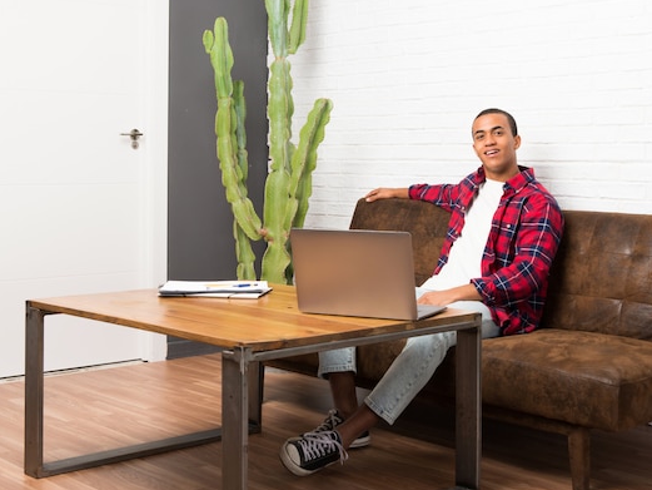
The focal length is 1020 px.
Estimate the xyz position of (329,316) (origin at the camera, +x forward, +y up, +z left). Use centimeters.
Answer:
(249, -18, -1)

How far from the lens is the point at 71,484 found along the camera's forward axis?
2.82 metres

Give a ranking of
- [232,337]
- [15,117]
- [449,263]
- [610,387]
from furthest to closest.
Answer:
[15,117] → [449,263] → [610,387] → [232,337]

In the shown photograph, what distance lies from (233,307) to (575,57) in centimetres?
180

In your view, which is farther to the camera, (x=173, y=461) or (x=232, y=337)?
(x=173, y=461)

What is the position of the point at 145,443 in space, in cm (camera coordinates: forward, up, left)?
(324, -63, 57)

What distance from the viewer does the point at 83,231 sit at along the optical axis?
4484 millimetres

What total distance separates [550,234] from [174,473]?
1.37 metres

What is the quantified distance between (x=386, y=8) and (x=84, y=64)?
1.34 metres

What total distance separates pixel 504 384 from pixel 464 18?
1.79m

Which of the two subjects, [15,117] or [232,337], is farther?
[15,117]

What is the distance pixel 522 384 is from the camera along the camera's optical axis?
2.86 meters

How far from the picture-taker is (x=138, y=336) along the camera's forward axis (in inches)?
185

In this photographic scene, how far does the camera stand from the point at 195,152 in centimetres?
481

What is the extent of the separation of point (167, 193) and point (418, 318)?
2.50 meters

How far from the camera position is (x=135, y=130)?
4.62 metres

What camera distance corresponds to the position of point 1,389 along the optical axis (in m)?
4.04

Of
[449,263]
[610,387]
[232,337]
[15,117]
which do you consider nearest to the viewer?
[232,337]

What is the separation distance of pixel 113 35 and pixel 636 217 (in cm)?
245

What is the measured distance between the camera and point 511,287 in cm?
311

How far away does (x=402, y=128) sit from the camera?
439 cm

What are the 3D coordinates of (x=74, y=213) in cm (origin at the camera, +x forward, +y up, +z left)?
(444, 14, 110)

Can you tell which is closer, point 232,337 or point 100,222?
point 232,337
